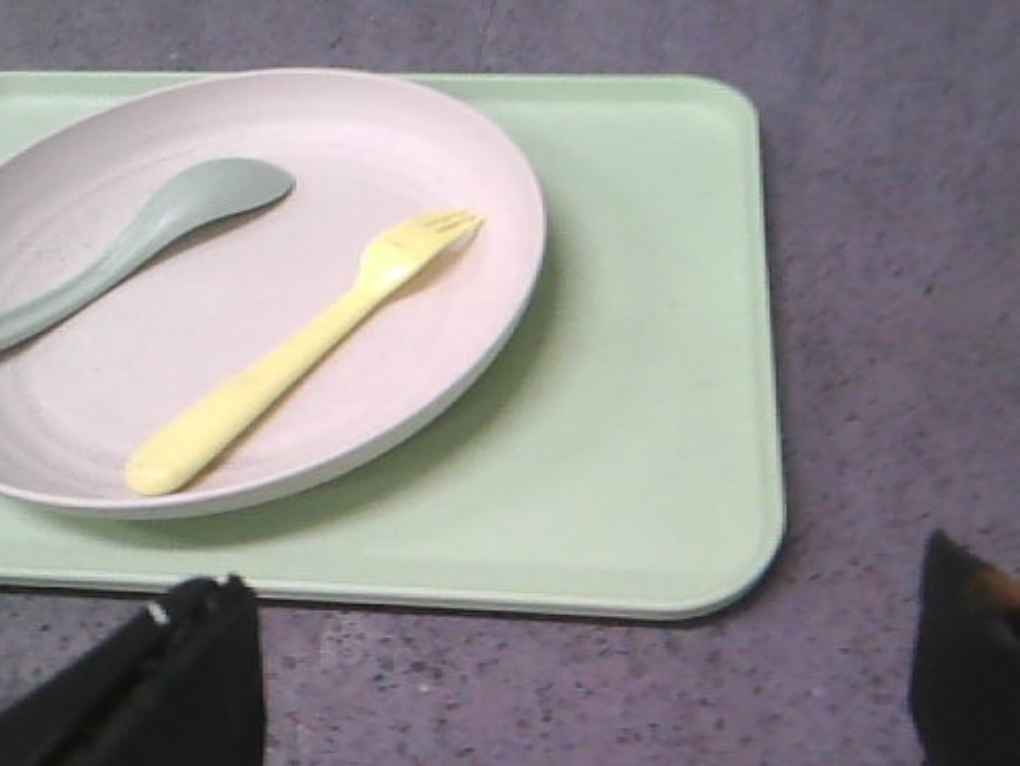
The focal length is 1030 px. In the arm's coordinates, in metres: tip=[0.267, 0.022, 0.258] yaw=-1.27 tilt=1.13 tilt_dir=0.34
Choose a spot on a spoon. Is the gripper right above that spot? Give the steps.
Spoon: pixel (226, 186)
Where the gripper would land: below the image
Error right in the image ≈ -0.148 m
Error up in the image ≈ 0.276 m
Image right, in the arm's axes = (cos(yaw), sin(yaw)) = (cos(-1.27), sin(-1.27)) = (0.296, -0.955)
Image up, in the arm's axes = (-sin(yaw), cos(yaw)) = (0.955, 0.296)
Move = error right × image right + error up × image up = -0.148 × (0.296, -0.955) + 0.276 × (0.955, 0.296) = (0.220, 0.223) m
Target = tip + move = (0.267, 0.022) + (0.220, 0.223) = (0.487, 0.245) m
Distance to move = √(0.220² + 0.223²) = 0.313 m
Lined up (within 0.02 m)? 0.313 ≥ 0.02, so no
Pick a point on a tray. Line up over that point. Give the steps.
Tray: pixel (600, 480)
Where the gripper would land: below the image
Error right in the image ≈ -0.008 m
Error up in the image ≈ 0.136 m
Image right, in the arm's axes = (cos(yaw), sin(yaw)) = (cos(-1.27), sin(-1.27)) = (0.296, -0.955)
Image up, in the arm's axes = (-sin(yaw), cos(yaw)) = (0.955, 0.296)
Move = error right × image right + error up × image up = -0.008 × (0.296, -0.955) + 0.136 × (0.955, 0.296) = (0.128, 0.048) m
Target = tip + move = (0.267, 0.022) + (0.128, 0.048) = (0.395, 0.070) m
Distance to move = √(0.128² + 0.048²) = 0.137 m
Lined up before the move (within 0.02 m)? 0.137 ≥ 0.02, so no
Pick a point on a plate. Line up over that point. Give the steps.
Plate: pixel (41, 426)
Where the gripper would land: below the image
Error right in the image ≈ -0.191 m
Error up in the image ≈ 0.167 m
Image right, in the arm's axes = (cos(yaw), sin(yaw)) = (cos(-1.27), sin(-1.27)) = (0.296, -0.955)
Image up, in the arm's axes = (-sin(yaw), cos(yaw)) = (0.955, 0.296)
Move = error right × image right + error up × image up = -0.191 × (0.296, -0.955) + 0.167 × (0.955, 0.296) = (0.103, 0.232) m
Target = tip + move = (0.267, 0.022) + (0.103, 0.232) = (0.370, 0.254) m
Distance to move = √(0.103² + 0.232²) = 0.254 m
Lined up before the move (within 0.02 m)? 0.254 ≥ 0.02, so no
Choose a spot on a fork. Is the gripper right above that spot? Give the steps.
Fork: pixel (179, 449)
Where the gripper would land: below the image
Error right in the image ≈ -0.139 m
Error up in the image ≈ 0.151 m
Image right, in the arm's axes = (cos(yaw), sin(yaw)) = (cos(-1.27), sin(-1.27)) = (0.296, -0.955)
Image up, in the arm's axes = (-sin(yaw), cos(yaw)) = (0.955, 0.296)
Move = error right × image right + error up × image up = -0.139 × (0.296, -0.955) + 0.151 × (0.955, 0.296) = (0.103, 0.177) m
Target = tip + move = (0.267, 0.022) + (0.103, 0.177) = (0.370, 0.199) m
Distance to move = √(0.103² + 0.177²) = 0.205 m
Lined up (within 0.02 m)? 0.205 ≥ 0.02, so no
